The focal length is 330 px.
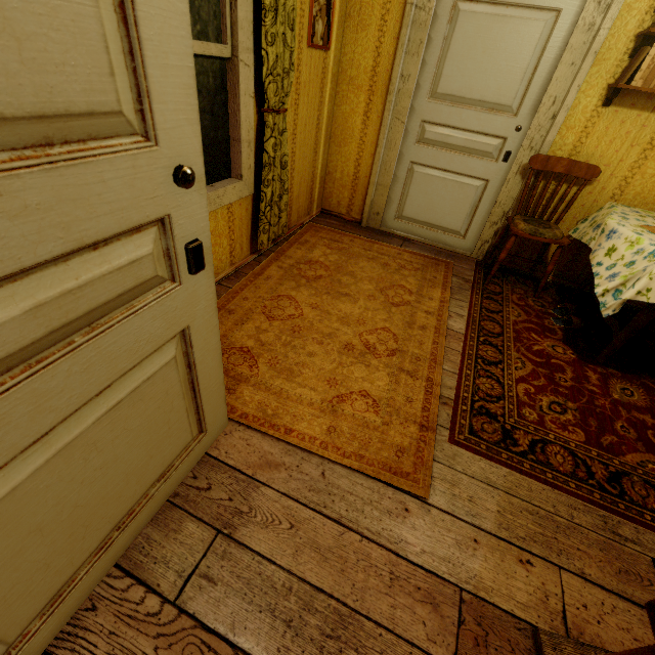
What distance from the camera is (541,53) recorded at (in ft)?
8.71

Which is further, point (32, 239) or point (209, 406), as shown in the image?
point (209, 406)

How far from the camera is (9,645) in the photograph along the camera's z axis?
85 cm

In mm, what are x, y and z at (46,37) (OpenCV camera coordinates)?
(-426, -440, 497)

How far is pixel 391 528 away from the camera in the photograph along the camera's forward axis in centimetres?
139

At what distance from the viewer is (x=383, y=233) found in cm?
385

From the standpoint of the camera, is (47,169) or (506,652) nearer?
(47,169)

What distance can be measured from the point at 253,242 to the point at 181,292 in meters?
2.03

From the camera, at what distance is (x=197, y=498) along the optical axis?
1.38 meters

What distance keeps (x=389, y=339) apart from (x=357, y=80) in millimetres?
2641

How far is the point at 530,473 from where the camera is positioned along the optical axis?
5.48 ft

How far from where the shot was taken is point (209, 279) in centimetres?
108

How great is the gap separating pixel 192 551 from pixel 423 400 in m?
1.35

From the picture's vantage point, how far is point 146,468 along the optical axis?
1.13 m

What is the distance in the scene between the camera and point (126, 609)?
1.09 meters

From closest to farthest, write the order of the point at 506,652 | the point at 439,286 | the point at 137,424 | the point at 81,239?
the point at 81,239 < the point at 137,424 < the point at 506,652 < the point at 439,286

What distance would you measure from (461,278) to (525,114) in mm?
1502

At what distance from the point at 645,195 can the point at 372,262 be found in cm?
239

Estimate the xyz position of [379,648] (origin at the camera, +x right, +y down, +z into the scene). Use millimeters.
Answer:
(173, 1075, 1098)

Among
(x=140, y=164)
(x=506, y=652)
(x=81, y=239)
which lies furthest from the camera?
(x=506, y=652)

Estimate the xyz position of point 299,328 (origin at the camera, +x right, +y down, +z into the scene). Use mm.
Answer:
(-197, 4, 2297)

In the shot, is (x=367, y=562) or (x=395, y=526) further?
(x=395, y=526)

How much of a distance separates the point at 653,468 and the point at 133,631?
2.53m
